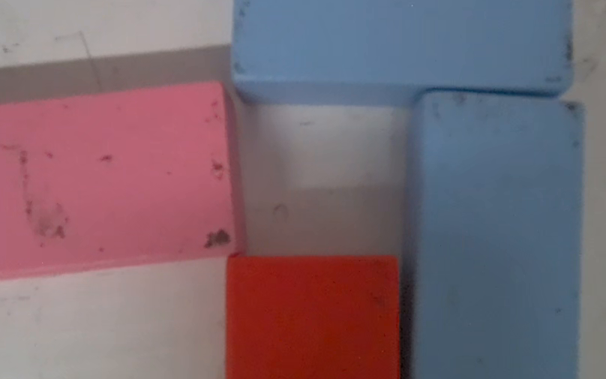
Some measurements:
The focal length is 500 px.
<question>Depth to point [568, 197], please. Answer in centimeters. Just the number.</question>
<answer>8.8</answer>
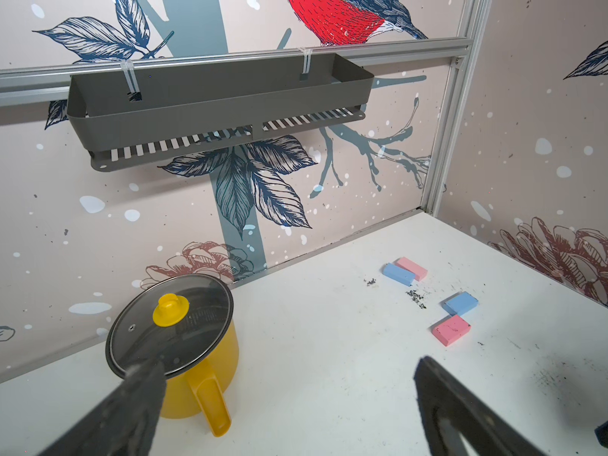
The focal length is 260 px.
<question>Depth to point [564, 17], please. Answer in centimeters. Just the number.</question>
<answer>49.3</answer>
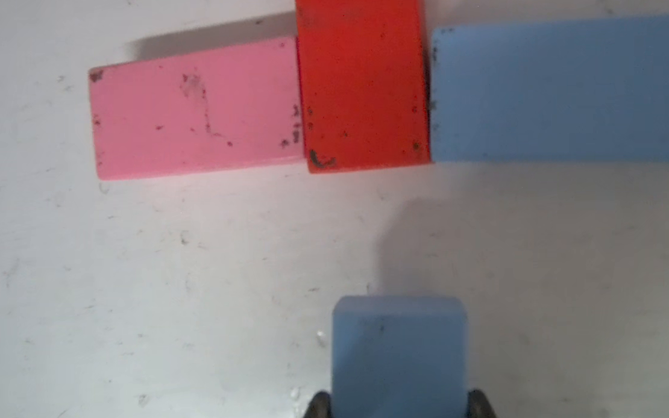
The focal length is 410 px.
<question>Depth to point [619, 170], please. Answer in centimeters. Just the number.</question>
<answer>8.8</answer>
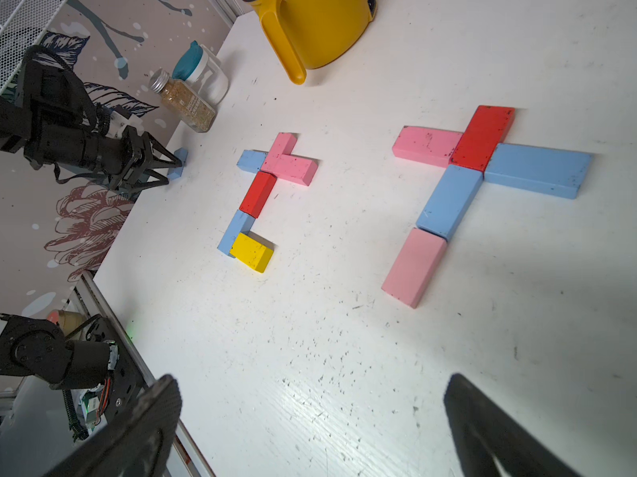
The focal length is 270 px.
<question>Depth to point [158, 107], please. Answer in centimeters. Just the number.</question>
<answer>66.3</answer>
